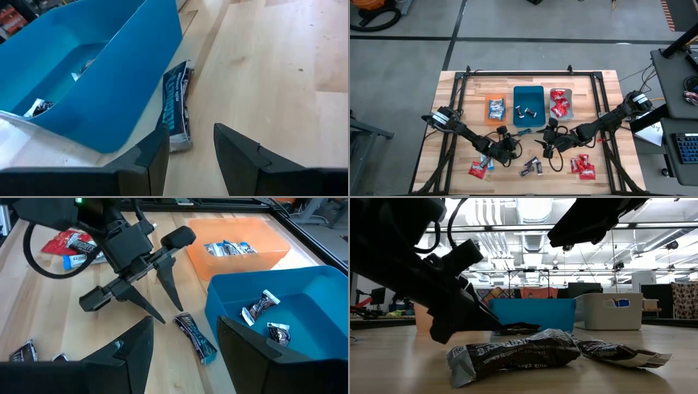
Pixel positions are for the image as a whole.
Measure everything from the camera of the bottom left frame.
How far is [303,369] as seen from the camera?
0.048 metres

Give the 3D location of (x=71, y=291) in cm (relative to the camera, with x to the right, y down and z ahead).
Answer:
(-17.0, -0.5, 29.6)

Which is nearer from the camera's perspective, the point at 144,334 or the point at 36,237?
the point at 144,334

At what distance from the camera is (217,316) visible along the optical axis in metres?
0.252

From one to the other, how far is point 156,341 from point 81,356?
0.100 meters

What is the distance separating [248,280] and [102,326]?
0.242 m

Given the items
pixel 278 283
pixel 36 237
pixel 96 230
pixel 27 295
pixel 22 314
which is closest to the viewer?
pixel 96 230

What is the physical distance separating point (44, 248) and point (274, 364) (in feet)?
1.414

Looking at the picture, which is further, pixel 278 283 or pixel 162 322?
pixel 278 283

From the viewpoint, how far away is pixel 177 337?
0.266 m

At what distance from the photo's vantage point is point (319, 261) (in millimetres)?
449

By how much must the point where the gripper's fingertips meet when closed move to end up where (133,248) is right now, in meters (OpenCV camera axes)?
(-0.057, -0.073, 0.099)

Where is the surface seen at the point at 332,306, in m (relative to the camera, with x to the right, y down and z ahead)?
(0.293, 0.021, 0.322)

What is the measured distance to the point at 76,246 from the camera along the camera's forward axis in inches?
13.71

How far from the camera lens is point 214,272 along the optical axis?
0.335 meters

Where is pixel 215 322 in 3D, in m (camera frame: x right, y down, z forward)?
(0.062, 0.040, 0.261)

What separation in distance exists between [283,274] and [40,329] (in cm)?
39.2

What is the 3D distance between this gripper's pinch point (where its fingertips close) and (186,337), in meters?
0.166

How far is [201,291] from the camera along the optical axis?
33.2 cm

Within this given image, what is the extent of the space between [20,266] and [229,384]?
1.304ft

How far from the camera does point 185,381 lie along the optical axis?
22.8cm

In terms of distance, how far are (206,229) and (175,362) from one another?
0.295 meters

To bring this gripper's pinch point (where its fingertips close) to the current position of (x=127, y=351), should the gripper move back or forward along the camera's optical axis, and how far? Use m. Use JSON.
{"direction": "back", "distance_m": 0.046}

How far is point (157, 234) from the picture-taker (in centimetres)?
43.7

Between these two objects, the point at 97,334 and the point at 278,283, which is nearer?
the point at 97,334

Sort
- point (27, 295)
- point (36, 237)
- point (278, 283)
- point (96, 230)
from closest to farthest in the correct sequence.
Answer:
point (96, 230), point (27, 295), point (278, 283), point (36, 237)

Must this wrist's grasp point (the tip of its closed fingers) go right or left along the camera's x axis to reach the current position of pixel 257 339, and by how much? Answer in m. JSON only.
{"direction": "right", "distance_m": 0.025}
